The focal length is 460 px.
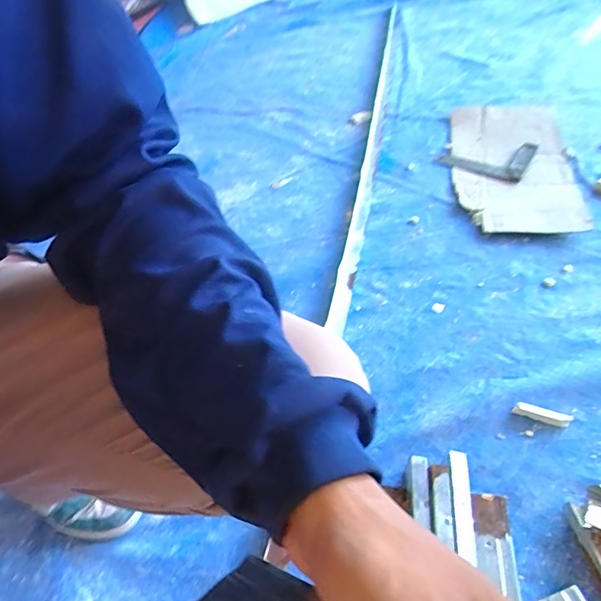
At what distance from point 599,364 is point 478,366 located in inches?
6.75

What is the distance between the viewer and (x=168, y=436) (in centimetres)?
26.3

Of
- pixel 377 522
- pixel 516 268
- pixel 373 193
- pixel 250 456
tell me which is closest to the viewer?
pixel 377 522

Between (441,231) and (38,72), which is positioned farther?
(441,231)

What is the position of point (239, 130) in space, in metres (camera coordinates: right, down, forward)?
(-0.163, -0.459, 1.237)

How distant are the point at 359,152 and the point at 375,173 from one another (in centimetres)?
10.1

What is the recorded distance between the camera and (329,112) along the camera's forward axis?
1.22m

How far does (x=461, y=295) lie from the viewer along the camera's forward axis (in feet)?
2.59

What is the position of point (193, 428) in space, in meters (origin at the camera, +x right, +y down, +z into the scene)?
(-0.058, 0.070, 0.251)

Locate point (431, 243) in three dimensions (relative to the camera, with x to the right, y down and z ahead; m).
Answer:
(0.246, -0.107, 0.869)

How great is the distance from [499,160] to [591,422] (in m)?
0.62

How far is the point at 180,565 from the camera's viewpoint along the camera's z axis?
0.55 m

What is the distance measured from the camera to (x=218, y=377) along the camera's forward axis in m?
0.23

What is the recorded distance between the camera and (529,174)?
1.01 metres

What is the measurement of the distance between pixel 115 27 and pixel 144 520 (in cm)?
55.7

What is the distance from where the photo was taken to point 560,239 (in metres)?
0.86

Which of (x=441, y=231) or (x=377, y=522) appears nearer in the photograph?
(x=377, y=522)

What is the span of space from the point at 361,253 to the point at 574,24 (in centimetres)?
155.5

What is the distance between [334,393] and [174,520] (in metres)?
0.48

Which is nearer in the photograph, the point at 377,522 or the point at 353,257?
the point at 377,522

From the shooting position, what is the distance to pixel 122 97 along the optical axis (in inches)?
9.88

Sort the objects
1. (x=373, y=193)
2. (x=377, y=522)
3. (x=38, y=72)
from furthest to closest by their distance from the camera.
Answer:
(x=373, y=193) → (x=38, y=72) → (x=377, y=522)

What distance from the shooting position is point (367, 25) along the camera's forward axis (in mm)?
1517
